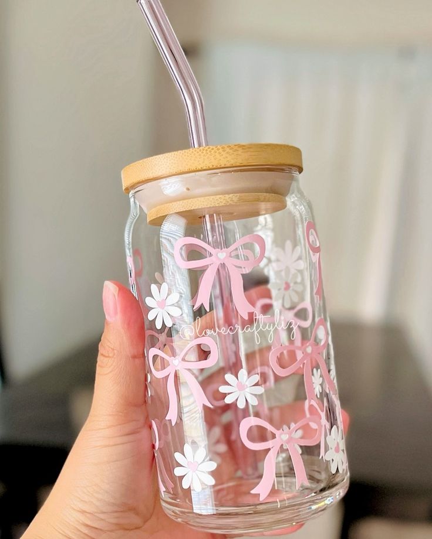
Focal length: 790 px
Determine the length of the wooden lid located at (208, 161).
about 6.4 cm
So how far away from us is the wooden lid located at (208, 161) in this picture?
about 27.8 cm
